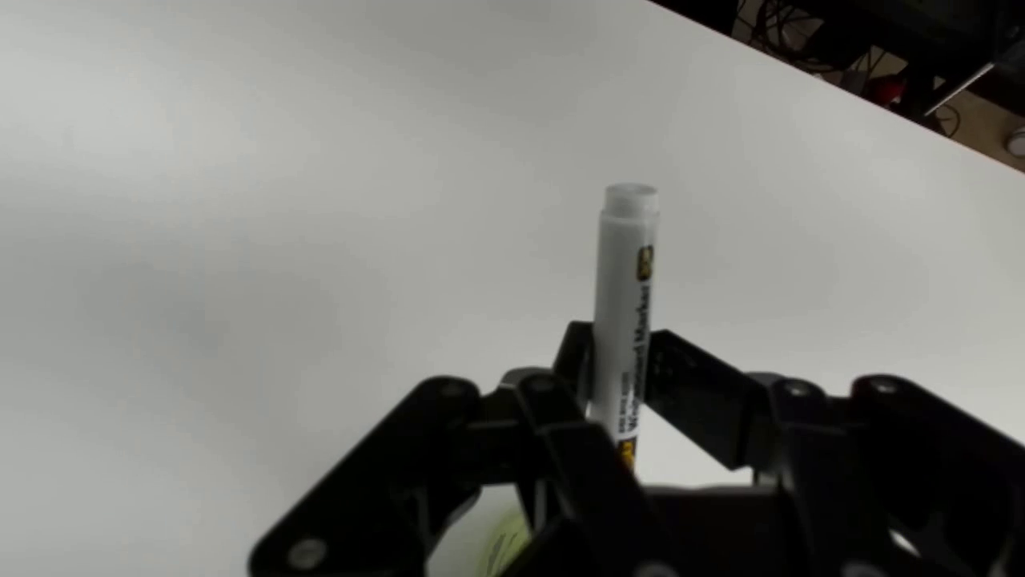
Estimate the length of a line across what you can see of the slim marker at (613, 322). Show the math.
Actual size ≈ 1.4 cm
Opposite edges: (594, 321), (649, 325)
Apparent size = √((649 - 594)² + (325 - 321)²) = 55 px
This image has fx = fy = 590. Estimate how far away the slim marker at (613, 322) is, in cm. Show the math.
Distance = focal length × actual size / apparent size = 590 × 1.4 / 55 = 15.0 cm
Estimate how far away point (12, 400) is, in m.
0.281
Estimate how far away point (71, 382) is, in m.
0.288
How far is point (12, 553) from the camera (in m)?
0.261
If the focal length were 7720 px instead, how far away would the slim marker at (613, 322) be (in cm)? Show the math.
Distance = focal length × actual size / apparent size = 7720 × 1.4 / 55 = 196.5 cm
